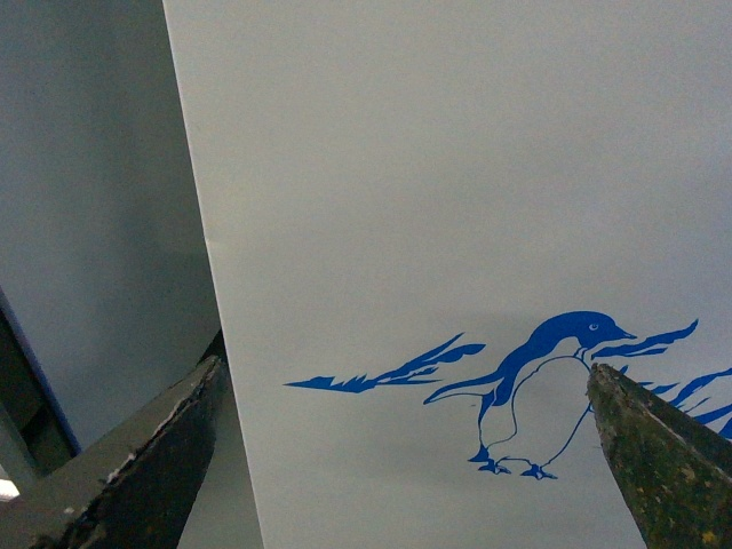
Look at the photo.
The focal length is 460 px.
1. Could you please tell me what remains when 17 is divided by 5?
The remainder is 2 when 17 is divided by 5.
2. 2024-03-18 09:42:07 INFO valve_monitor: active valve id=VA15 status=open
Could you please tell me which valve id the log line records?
The log line records the valve id VA15.
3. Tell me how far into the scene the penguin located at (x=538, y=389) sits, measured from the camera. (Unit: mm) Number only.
242
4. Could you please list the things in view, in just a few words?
Blue penguin drawing, pale panel, two dark gripper jaws
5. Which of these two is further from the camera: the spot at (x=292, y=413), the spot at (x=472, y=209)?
spot at (x=292, y=413)
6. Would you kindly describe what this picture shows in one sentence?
Two dark, rough-looking gripper jaws are in front of a plain whitish panel decorated with a blue drawing of a penguin and splash-like shapes.
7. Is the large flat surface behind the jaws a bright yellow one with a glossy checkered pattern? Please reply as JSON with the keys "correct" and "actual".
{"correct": false, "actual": "The surface is whitish and has no checkered pattern."}
